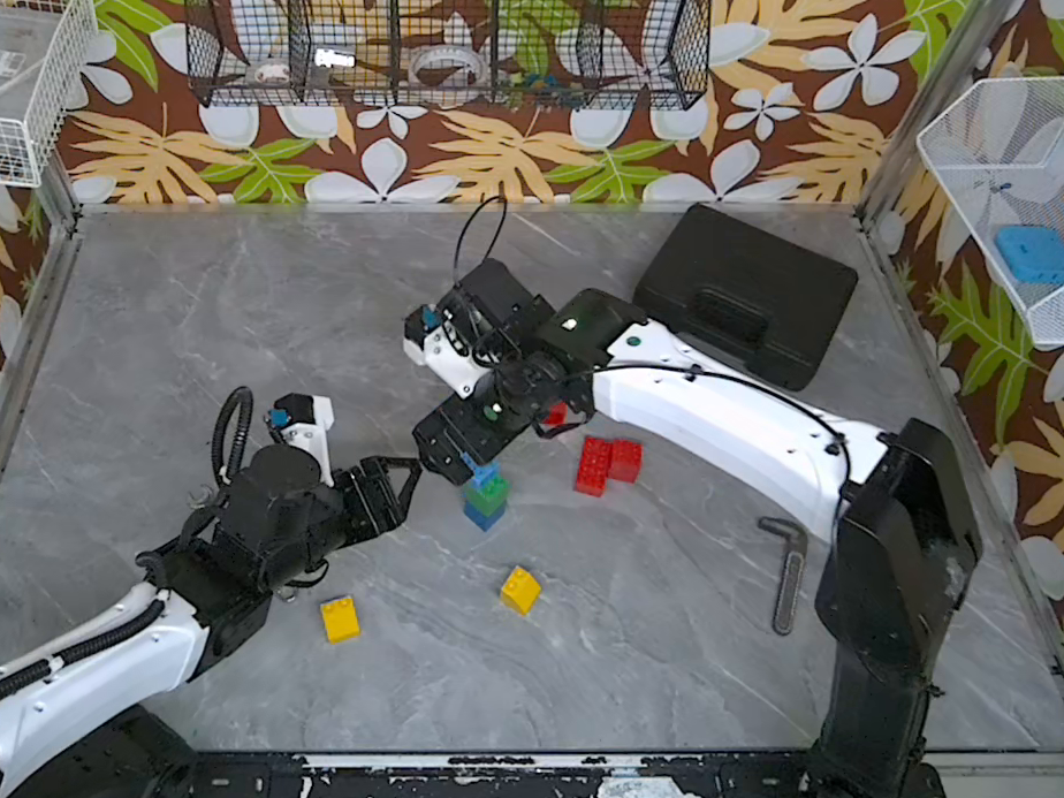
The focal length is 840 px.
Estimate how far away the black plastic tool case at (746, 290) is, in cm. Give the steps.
Opposite edges: (660, 247), (832, 333)
Actual size ≈ 23.4 cm
Size in pixels = √((832 - 660)² + (333 - 247)²) = 192 px
Distance = focal length · actual size / size in pixels = 840 · 23.4 / 192 = 102.4 cm
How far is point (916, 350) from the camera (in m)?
1.127
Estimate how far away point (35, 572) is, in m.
0.896
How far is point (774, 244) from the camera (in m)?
1.130
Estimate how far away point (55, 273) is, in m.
1.212
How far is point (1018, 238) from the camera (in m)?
0.833
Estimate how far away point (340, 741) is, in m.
0.795
